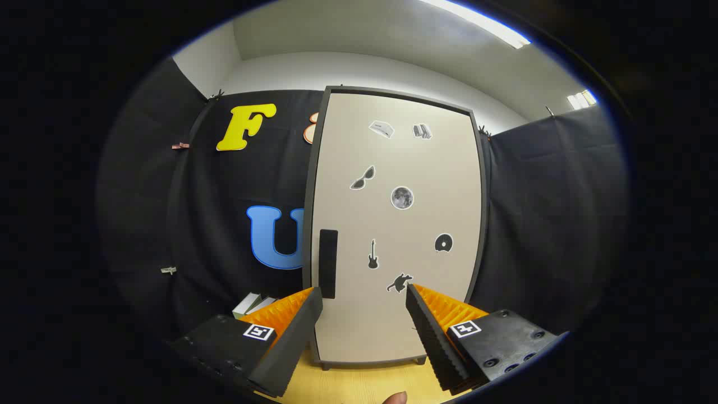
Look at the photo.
How far apart, point to point, are the spot at (341, 140) and the spot at (432, 341)? Give it in centimetres. A rough figure will do.
35 centimeters
Would you say the spot at (490, 305) is behind the spot at (330, 182), depth-wise, from the camera's view?
yes
quick q: the spot at (341, 140) farther from cam than the spot at (228, 125)?
no
Compare the spot at (376, 307) with the spot at (340, 80): which one is closer to the camera?
the spot at (376, 307)
What's the depth of the spot at (432, 341) in this frame? Give it in centimetres. A rough figure will do.
7 centimeters
